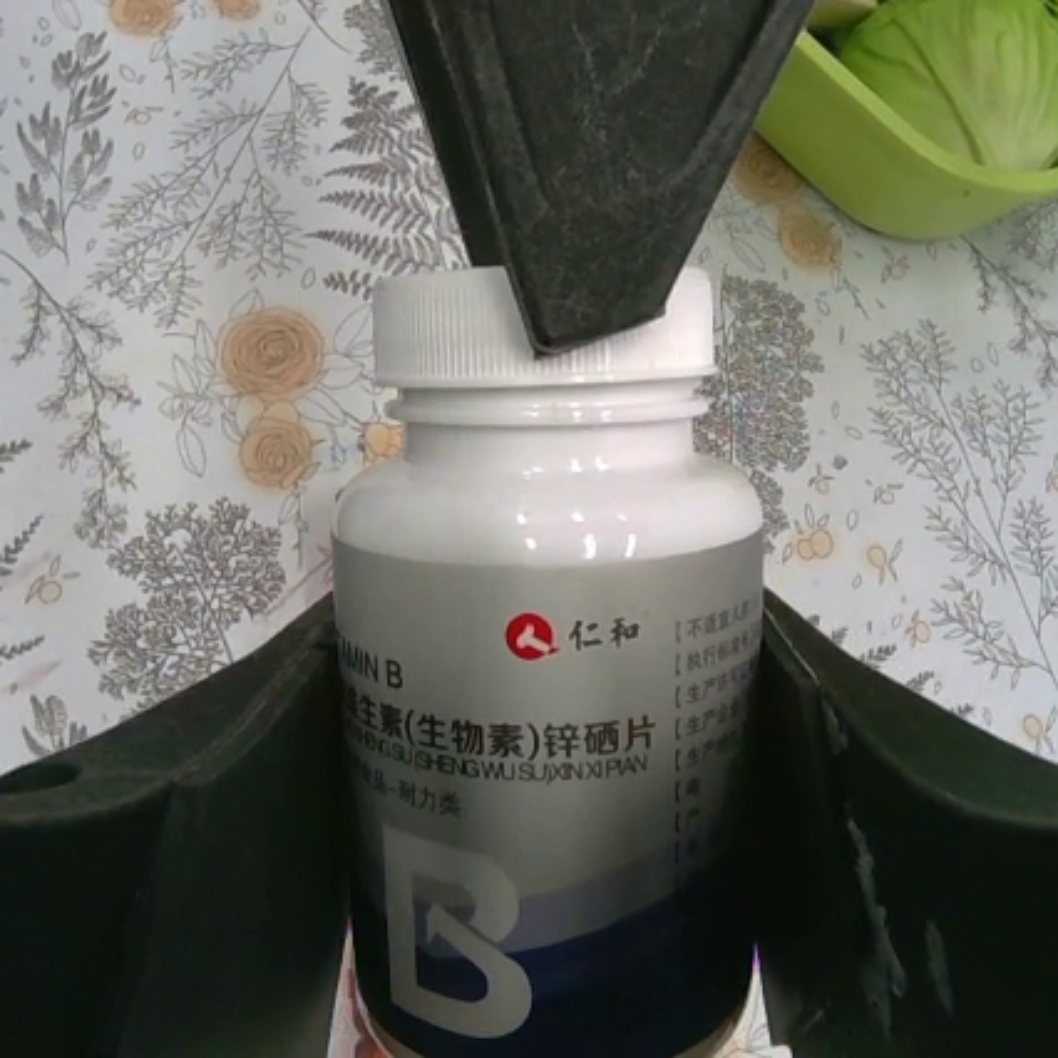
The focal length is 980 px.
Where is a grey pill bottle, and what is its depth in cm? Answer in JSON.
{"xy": [545, 714], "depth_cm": 9.5}
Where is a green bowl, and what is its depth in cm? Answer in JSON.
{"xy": [885, 167], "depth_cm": 38.8}
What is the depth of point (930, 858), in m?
0.064
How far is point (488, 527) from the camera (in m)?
0.095
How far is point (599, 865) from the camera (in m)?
0.098
